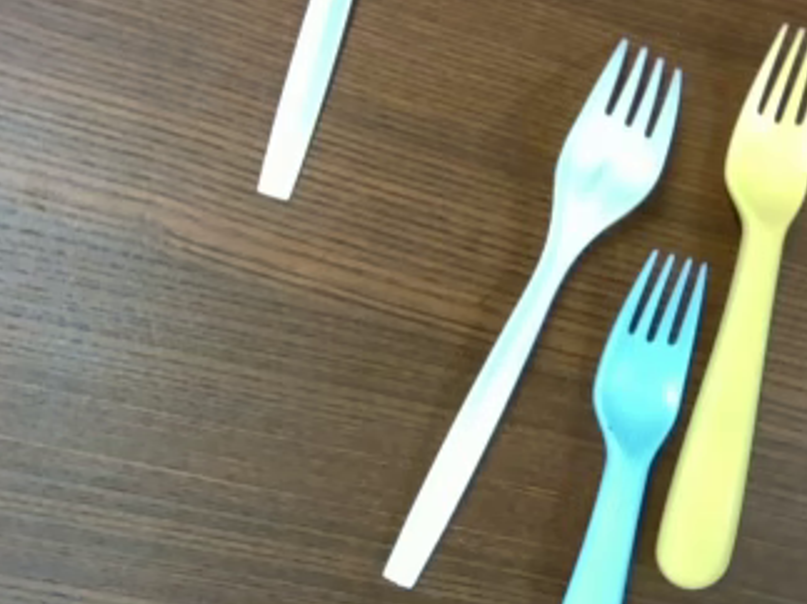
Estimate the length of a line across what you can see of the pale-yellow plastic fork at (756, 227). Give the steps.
True span ≈ 16.7 cm
Edges: (684, 587), (796, 29)
Span in the image = √((796 − 684)² + (587 − 29)²) = 569 px
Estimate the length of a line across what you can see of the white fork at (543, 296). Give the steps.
True span ≈ 16.6 cm
Edges: (400, 582), (662, 59)
Span in the image = √((662 − 400)² + (582 − 59)²) = 585 px
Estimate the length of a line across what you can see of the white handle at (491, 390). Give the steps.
True span ≈ 10.2 cm
Edges: (396, 582), (560, 254)
Span in the image = √((560 − 396)² + (582 − 254)²) = 367 px
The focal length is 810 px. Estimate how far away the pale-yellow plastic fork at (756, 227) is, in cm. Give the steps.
Distance = focal length × true span / span in the image = 810 × 16.7 / 569 = 23.8 cm
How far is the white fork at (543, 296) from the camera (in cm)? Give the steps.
Distance = focal length × true span / span in the image = 810 × 16.6 / 585 = 23.0 cm
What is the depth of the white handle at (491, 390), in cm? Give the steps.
Distance = focal length × true span / span in the image = 810 × 10.2 / 367 = 22.5 cm
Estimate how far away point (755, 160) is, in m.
0.232
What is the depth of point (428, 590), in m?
0.224
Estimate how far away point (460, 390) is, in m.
0.227
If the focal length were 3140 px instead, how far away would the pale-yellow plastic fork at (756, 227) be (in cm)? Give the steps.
Distance = focal length × true span / span in the image = 3140 × 16.7 / 569 = 92.2 cm
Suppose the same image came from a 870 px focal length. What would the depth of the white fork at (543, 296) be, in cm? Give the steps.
Distance = focal length × true span / span in the image = 870 × 16.6 / 585 = 24.7 cm
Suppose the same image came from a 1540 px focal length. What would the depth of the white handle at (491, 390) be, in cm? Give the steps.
Distance = focal length × true span / span in the image = 1540 × 10.2 / 367 = 42.8 cm
